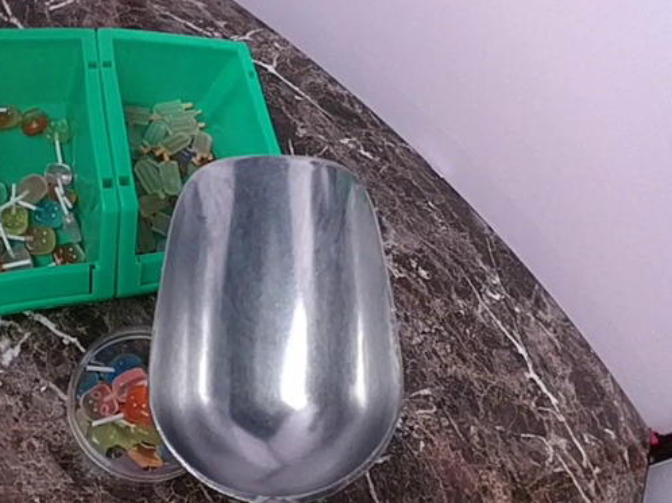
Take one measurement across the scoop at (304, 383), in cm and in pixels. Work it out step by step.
Physical size ≈ 5.9 cm
Endpoints: (150, 383), (401, 383)
Apparent size = 401 − 150 = 251 px
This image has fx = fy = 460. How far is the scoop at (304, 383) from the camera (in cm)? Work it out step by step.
Distance from the camera = focal length × physical size / apparent size = 460 × 5.9 / 251 = 10.8 cm
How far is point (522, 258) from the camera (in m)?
0.561
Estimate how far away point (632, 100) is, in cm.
37.1
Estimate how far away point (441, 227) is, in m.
0.501
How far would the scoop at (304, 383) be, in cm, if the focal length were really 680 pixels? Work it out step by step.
Distance from the camera = focal length × physical size / apparent size = 680 × 5.9 / 251 = 16.0 cm
